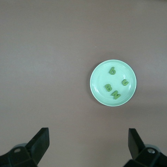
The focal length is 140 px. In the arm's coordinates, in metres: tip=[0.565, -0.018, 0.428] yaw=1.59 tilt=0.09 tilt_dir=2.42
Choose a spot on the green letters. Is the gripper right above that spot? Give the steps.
Green letters: pixel (109, 88)
Where the gripper would land: (89, 97)
Gap right in the image ≈ 0.089 m
Gap up in the image ≈ 0.038 m
Image right, in the arm's axes = (cos(yaw), sin(yaw)) = (cos(1.59), sin(1.59)) = (-0.019, 1.000)
Image up, in the arm's axes = (-sin(yaw), cos(yaw)) = (-1.000, -0.019)
Move = gap right × image right + gap up × image up = 0.089 × (-0.019, 1.000) + 0.038 × (-1.000, -0.019) = (-0.040, 0.088) m
New position = tip + move = (0.565, -0.018) + (-0.040, 0.088) = (0.525, 0.070) m
Distance to move = √((-0.040)² + 0.088²) = 0.097 m
Lined up (within 0.02 m)? 0.097 ≥ 0.02, so no
